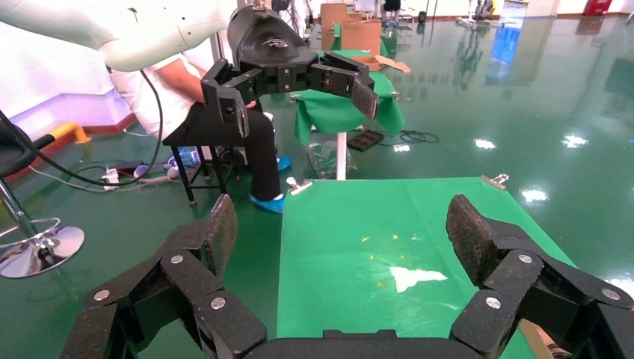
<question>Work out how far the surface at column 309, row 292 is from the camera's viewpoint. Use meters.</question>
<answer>It's 0.713 meters away.</answer>
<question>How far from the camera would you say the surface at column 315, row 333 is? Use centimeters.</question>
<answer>It's 62.7 centimeters away.</answer>
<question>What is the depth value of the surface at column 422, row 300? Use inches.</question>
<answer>27.3 inches.</answer>
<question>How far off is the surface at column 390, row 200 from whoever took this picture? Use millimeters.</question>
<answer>Around 995 millimeters.</answer>
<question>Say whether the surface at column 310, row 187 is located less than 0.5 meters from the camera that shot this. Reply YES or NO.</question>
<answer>NO</answer>
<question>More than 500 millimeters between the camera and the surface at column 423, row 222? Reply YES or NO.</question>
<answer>YES</answer>
